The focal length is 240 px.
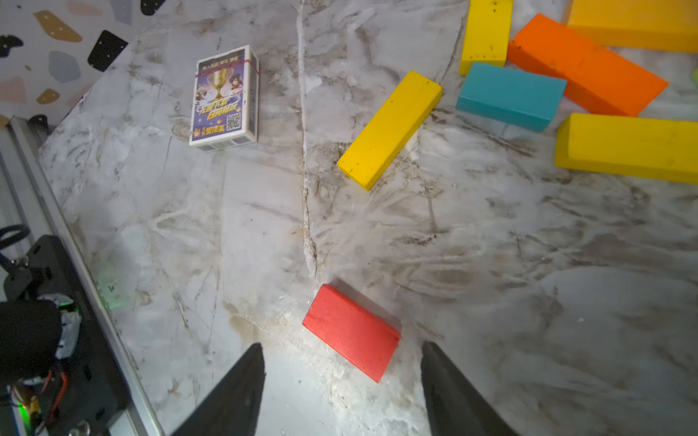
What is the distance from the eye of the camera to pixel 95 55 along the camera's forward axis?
1.187ft

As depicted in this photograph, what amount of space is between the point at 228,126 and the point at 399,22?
0.176m

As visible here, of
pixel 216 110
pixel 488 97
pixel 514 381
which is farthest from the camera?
pixel 216 110

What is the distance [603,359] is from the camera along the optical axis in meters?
0.138

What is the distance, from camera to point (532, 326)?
0.489ft

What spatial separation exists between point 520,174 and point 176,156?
1.005ft

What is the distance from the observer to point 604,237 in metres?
0.150

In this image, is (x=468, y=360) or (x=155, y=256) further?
(x=155, y=256)

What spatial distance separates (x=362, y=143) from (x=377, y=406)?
0.558 feet

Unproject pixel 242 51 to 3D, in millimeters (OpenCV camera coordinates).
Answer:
(-97, -147, 233)

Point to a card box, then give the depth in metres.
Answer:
(224,96), 0.227 metres

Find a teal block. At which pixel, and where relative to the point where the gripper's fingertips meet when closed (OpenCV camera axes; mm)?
(509, 96), offset (113, -128, 72)

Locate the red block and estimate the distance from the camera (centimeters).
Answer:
[352, 332], 15.8 centimeters

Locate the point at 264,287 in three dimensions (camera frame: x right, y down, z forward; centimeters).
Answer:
(-6.4, 5.3, 19.7)

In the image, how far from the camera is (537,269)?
0.154 metres

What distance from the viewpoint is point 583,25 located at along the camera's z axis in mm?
167

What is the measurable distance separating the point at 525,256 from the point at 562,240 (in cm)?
2.3

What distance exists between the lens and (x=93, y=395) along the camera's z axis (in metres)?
0.200

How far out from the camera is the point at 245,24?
0.268 metres

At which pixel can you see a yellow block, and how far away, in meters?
(389, 130), 0.183 meters
